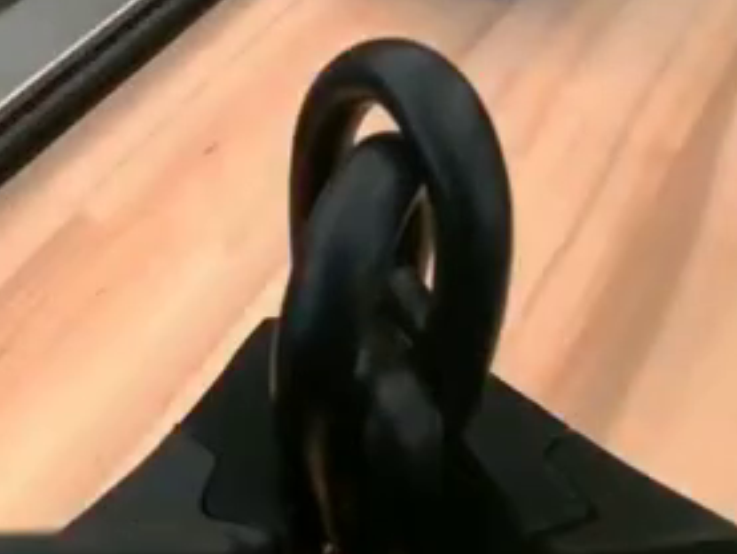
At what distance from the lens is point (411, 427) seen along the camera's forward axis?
0.08 meters

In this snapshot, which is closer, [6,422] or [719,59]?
[6,422]

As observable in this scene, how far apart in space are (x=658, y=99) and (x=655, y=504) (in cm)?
41.7

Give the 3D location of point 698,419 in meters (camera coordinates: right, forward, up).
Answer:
(0.125, 0.349, -0.054)

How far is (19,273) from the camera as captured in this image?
0.35m

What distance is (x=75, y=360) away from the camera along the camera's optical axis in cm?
33.5

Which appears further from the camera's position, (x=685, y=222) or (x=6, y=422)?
(x=685, y=222)

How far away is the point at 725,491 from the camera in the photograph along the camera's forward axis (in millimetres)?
334

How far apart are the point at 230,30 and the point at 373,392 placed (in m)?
0.41

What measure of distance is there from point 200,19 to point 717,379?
305 millimetres

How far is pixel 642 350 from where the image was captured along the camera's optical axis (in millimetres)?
365

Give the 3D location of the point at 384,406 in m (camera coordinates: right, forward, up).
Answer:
(0.001, 0.078, -0.011)

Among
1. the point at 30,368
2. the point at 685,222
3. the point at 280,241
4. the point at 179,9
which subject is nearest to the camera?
the point at 30,368

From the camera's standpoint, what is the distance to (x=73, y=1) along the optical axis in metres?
1.71

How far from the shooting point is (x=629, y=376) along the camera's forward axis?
0.36 metres

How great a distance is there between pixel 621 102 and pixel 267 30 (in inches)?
7.36

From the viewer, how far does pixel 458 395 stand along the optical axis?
0.08 metres

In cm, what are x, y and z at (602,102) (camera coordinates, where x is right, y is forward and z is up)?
(11.7, 44.5, 8.9)

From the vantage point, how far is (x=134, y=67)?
1.406ft

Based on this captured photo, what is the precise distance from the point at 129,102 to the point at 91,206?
68 mm

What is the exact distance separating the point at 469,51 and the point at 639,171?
10.8cm

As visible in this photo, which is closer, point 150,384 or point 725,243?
point 150,384

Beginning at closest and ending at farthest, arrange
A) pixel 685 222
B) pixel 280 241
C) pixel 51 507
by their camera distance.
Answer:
1. pixel 51 507
2. pixel 280 241
3. pixel 685 222
